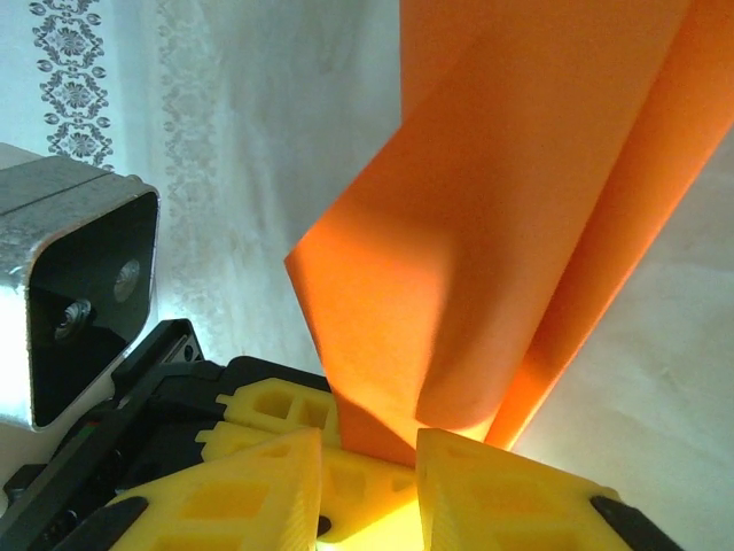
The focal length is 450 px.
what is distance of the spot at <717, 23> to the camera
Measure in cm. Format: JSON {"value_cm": 6.0}
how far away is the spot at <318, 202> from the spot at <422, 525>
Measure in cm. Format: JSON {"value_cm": 11.9}
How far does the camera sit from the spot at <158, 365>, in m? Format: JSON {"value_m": 0.135}
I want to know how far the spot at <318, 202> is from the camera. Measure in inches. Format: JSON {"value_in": 6.8}
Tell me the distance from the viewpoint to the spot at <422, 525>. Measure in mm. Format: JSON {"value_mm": 86}
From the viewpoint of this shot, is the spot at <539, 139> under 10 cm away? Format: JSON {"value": true}
